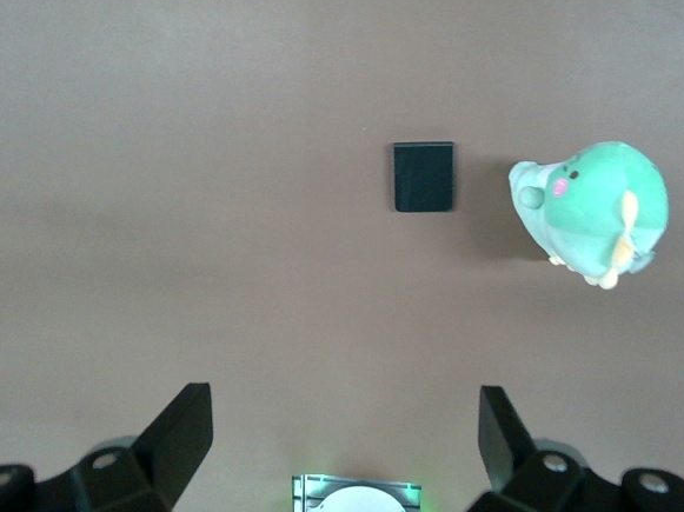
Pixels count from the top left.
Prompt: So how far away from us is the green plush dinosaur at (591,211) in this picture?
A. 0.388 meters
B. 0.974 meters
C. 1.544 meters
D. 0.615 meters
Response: A. 0.388 meters

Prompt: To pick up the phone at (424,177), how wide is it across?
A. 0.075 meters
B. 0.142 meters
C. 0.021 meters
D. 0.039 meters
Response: A. 0.075 meters

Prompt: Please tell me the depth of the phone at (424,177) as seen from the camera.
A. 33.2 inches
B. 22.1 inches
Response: B. 22.1 inches

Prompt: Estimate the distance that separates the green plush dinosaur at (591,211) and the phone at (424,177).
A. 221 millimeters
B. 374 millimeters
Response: A. 221 millimeters

